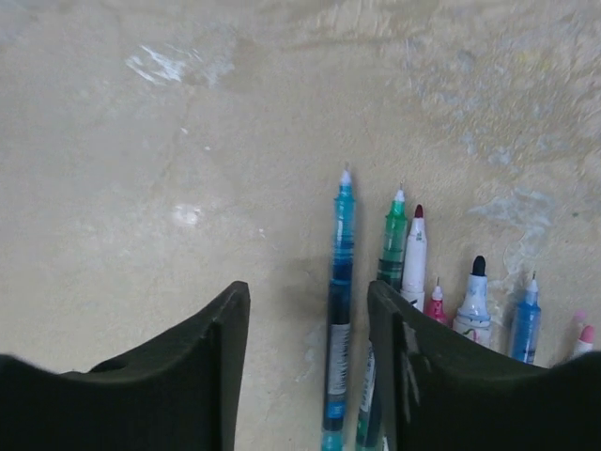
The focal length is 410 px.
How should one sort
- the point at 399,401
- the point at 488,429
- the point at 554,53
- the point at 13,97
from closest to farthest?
the point at 488,429 → the point at 399,401 → the point at 554,53 → the point at 13,97

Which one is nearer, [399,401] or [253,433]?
[399,401]

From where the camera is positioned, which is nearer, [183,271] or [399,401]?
[399,401]

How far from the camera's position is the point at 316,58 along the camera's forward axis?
16.4cm

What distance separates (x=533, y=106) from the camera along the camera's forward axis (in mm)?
157

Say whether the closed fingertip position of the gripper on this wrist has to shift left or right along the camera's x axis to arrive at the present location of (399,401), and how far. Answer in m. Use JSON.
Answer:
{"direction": "right", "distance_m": 0.022}

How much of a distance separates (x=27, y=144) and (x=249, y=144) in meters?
0.098

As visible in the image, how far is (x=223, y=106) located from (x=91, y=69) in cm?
5.9

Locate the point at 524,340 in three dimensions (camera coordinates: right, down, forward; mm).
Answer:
(89, 46, 157)

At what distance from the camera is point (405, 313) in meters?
0.110

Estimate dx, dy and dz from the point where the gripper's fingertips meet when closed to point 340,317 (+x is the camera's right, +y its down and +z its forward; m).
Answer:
(0.013, 0.009, 0.017)

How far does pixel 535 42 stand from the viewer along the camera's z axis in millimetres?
155

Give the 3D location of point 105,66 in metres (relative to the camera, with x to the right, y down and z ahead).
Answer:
(-0.082, -0.067, 0.174)

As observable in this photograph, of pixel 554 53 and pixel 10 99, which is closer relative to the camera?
pixel 554 53

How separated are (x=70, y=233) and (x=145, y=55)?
3.27 inches

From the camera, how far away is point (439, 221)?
0.164 meters

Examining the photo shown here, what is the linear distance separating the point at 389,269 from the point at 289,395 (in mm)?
71

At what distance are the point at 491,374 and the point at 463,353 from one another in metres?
0.016

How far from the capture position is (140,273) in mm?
180

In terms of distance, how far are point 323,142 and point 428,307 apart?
0.263 ft

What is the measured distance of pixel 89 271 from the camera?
0.597 feet

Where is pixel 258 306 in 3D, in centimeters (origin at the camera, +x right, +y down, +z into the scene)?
(-1.8, 3.5, 17.5)

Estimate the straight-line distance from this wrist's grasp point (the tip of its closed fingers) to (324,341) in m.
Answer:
0.034

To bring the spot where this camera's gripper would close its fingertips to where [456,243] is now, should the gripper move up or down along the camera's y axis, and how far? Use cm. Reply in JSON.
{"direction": "up", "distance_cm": 2.1}

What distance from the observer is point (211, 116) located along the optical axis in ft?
0.561

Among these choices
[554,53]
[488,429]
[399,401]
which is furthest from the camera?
[554,53]

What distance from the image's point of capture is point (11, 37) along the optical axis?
0.178 meters
